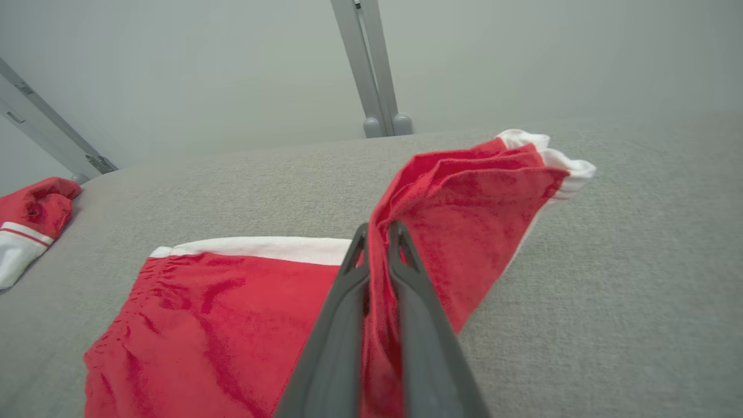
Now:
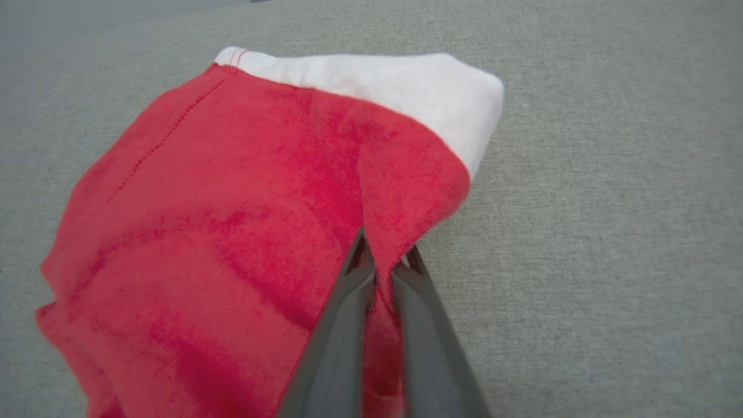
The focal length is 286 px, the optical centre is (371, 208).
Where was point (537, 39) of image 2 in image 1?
[668, 180]
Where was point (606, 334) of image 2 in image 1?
out of view
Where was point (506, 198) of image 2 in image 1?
[684, 332]
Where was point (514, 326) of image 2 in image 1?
out of view
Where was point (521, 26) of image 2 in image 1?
[649, 168]
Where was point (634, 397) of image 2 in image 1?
out of view
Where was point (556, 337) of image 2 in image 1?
out of view
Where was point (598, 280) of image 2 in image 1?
out of view
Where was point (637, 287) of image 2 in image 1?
out of view
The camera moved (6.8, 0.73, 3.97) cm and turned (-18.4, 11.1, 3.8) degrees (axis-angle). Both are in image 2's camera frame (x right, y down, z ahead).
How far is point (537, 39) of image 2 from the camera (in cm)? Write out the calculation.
Match in image 1: (668, 180)
Lens distortion: too large to triangulate
Depth ≈ 18.6 cm
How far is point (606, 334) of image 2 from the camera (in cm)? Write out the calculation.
Match in image 1: out of view, so can't triangulate
Depth ≈ 11.6 cm
